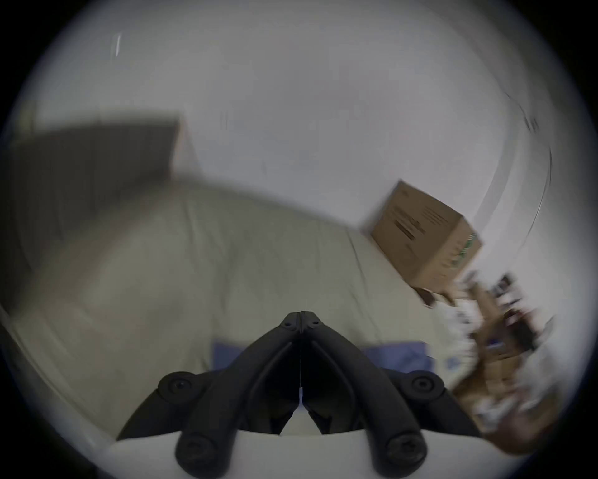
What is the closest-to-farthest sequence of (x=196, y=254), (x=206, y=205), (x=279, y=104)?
1. (x=196, y=254)
2. (x=206, y=205)
3. (x=279, y=104)

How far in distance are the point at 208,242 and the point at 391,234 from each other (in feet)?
3.609

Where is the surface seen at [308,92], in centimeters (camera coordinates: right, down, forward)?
(5.2, -83.1, 76.9)

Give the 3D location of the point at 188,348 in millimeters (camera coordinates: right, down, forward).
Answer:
(-196, 192, 236)

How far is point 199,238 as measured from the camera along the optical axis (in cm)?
49.1

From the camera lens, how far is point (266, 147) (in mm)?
922

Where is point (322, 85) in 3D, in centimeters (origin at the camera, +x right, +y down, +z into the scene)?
(13.0, -88.1, 74.9)

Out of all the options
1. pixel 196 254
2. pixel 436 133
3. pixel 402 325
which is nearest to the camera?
pixel 196 254

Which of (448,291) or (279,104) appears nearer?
(279,104)

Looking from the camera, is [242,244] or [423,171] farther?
[423,171]

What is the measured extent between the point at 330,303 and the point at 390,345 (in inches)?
9.52

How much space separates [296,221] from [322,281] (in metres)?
0.419

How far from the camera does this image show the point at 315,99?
0.796 metres

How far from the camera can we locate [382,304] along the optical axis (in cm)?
59.5

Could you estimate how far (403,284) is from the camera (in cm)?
83.2

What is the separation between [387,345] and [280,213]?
752 mm

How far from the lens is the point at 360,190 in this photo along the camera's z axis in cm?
114.4

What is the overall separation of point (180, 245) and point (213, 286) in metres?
0.169

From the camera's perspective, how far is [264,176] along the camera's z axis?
1.022 metres

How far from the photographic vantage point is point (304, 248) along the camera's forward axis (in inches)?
27.65

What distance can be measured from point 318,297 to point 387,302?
336 mm

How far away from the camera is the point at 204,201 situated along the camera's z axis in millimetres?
700

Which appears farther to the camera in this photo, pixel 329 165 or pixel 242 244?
pixel 329 165
